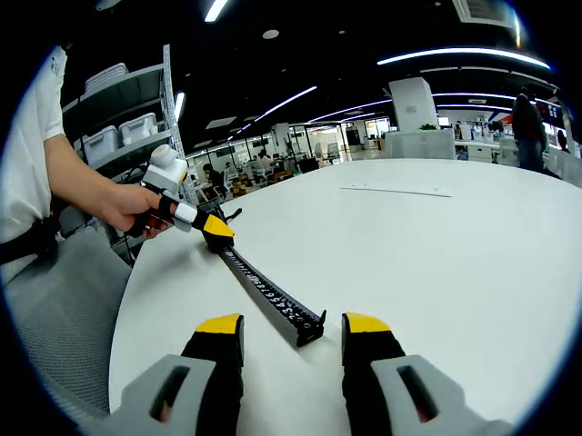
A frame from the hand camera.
What's the length of the vector from the spot at column 161, row 233 to the spot at column 429, row 231?
1) 0.761 m 2) 0.394 m
Answer:
1)
In this picture, how far from the camera is the spot at column 233, row 173?
1) 5.154 m 2) 2.853 m 3) 1.579 m
Answer:
1)
How do the spot at column 382, row 306 and the spot at column 429, row 231 compare, which is closer to the camera?
1) the spot at column 429, row 231 2) the spot at column 382, row 306
Answer:
2)
From where this photo was taken, how far away is the spot at column 324, row 297?
1) 0.347 m 2) 1.559 m 3) 0.736 m 4) 0.164 m
Answer:
4)
How far off is the spot at column 161, row 233 from whoever took this picture?
1) 0.881 m 2) 0.581 m
Answer:
2)
the depth at the spot at column 149, row 140?
1) 3.960 m 2) 1.802 m 3) 0.820 m 4) 0.373 m
Answer:
3)
I want to know how far the spot at column 261, row 183 is from the camera.
1) 2.998 m 2) 8.720 m 3) 5.113 m
Answer:
3)
What's the spatial distance between the spot at column 233, row 173 and the spot at column 324, row 297?
1) 5.506 m 2) 3.929 m 3) 2.804 m 4) 7.715 m
Answer:
1)
